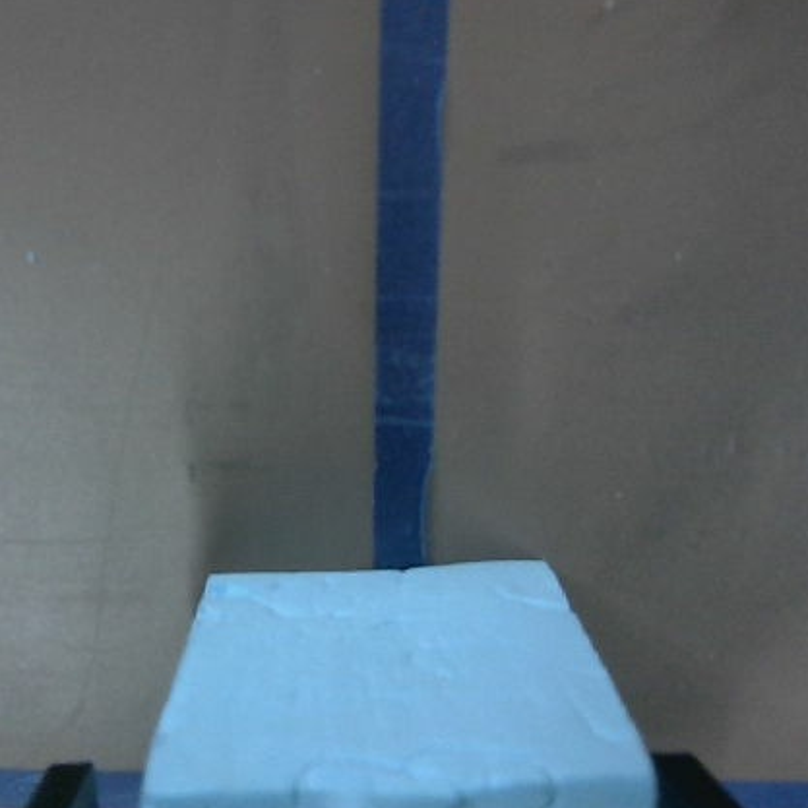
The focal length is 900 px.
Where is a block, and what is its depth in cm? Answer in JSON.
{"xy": [386, 745], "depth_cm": 10.8}
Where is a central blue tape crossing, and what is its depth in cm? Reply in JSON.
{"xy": [413, 425], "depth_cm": 14.9}
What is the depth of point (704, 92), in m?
0.13
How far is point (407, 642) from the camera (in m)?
0.13
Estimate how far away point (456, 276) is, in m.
0.14
